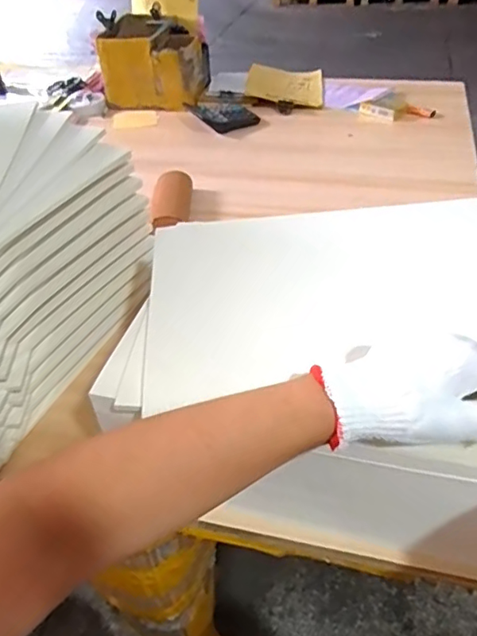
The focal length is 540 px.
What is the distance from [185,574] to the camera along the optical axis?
0.767m

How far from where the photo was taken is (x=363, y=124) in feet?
3.805

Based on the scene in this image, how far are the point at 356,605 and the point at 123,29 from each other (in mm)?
1483

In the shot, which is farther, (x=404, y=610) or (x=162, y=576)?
(x=404, y=610)

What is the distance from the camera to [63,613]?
1.200 m

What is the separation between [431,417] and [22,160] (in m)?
0.480

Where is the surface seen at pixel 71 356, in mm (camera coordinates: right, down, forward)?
(-195, 45, 632)

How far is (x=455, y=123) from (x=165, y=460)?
1.068 metres

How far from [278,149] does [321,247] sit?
1.982 ft

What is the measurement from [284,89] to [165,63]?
0.289m

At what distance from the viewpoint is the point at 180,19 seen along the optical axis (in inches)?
53.59

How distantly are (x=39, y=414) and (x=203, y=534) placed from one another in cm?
22.9

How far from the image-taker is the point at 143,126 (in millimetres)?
1199

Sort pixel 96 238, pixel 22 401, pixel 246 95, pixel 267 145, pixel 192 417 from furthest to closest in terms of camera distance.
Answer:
pixel 246 95
pixel 267 145
pixel 96 238
pixel 22 401
pixel 192 417

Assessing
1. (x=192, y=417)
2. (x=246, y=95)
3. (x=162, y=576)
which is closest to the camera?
(x=192, y=417)

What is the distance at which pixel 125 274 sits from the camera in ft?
2.257

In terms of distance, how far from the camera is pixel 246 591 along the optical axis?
4.104 ft

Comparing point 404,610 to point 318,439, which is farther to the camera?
point 404,610

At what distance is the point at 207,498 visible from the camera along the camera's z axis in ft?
1.119

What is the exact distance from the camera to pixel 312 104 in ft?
4.061

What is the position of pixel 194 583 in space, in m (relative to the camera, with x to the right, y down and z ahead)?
(-0.066, 0.395, 0.807)

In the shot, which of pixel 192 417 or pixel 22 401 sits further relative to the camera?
pixel 22 401

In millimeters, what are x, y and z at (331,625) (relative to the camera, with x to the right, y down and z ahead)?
(203, 674, 1189)
